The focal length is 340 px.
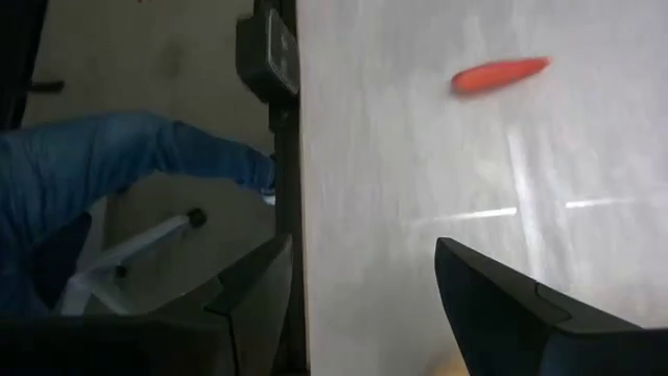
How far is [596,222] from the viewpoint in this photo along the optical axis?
0.627 feet

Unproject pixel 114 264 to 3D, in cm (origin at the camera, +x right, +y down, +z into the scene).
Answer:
(-72.0, 24.5, 109.5)

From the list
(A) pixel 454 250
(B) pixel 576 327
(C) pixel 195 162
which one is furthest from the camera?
(C) pixel 195 162

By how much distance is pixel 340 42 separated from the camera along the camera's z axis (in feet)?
0.838

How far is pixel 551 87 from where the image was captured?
213mm

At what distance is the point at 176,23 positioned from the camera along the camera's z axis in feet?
4.816

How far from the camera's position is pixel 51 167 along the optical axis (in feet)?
1.885

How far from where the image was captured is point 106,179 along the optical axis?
650 mm

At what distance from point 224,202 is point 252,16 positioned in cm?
107.3

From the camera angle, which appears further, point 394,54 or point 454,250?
point 394,54

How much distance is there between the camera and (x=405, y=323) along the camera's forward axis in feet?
0.660

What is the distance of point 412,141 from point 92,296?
1268mm

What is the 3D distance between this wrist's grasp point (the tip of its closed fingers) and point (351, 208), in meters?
0.115

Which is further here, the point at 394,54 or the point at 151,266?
the point at 151,266

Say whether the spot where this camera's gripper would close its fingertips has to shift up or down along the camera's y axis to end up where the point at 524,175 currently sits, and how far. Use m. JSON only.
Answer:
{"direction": "up", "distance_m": 0.027}

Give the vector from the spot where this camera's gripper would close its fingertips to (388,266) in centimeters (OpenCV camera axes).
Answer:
(2.3, 2.9, 10.2)

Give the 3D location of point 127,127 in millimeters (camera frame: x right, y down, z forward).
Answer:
(-410, -122, 665)

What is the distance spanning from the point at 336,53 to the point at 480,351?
0.742 feet

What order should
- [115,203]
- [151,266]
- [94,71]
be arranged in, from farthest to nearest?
[94,71], [115,203], [151,266]

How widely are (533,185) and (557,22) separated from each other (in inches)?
4.45

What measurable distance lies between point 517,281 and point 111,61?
187.9 cm

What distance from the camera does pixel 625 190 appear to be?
19.1 cm

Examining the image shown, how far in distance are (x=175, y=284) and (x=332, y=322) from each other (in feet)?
3.824

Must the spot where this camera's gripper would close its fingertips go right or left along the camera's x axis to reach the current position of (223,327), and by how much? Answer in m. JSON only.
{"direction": "left", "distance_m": 0.029}

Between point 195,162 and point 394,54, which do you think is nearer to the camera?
point 394,54

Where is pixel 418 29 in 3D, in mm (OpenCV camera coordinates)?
(60, -115, 244)

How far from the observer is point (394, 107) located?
0.234m
